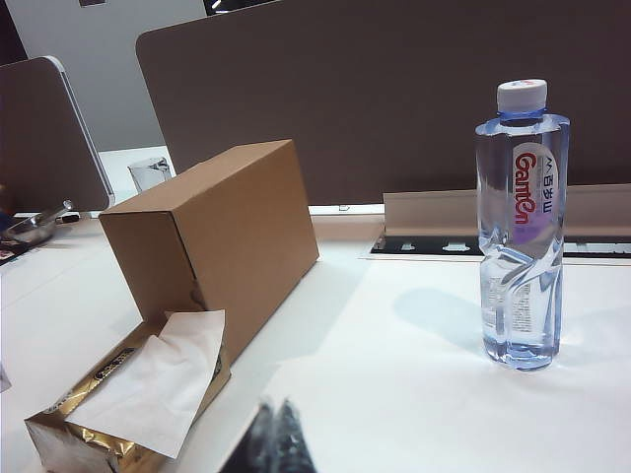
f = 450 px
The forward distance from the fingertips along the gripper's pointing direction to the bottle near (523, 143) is 23 centimeters.
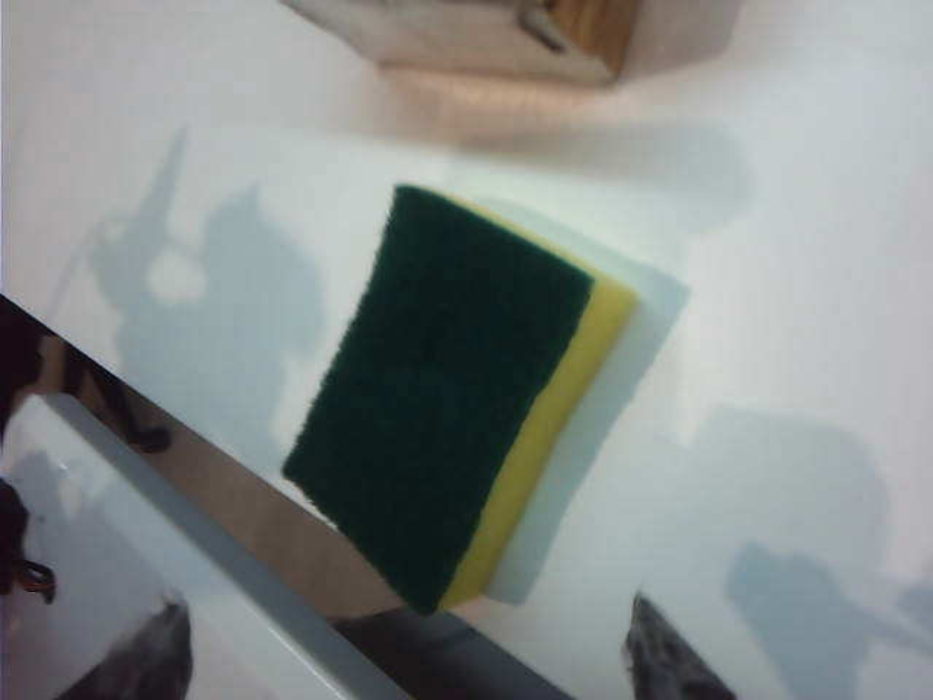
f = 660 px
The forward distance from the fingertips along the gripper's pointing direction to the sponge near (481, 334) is 9 centimeters.
